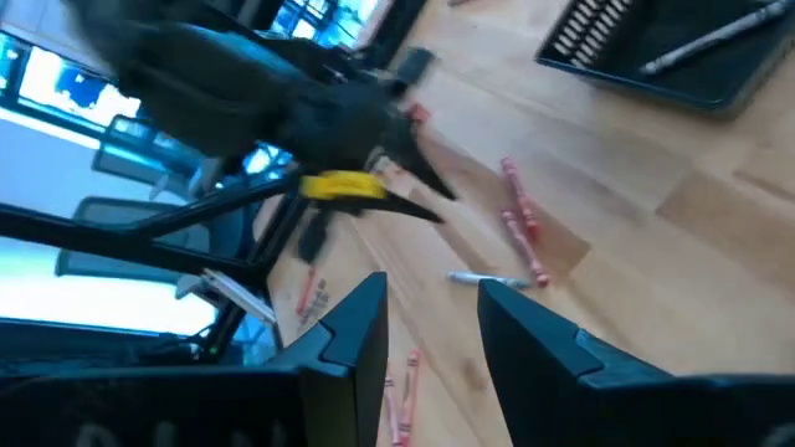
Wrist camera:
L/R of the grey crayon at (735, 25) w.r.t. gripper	Right.
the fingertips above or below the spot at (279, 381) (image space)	Above.
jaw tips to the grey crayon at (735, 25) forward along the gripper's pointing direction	20.6 cm.
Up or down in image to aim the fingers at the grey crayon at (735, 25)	Up.
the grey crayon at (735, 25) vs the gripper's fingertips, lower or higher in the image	Higher.
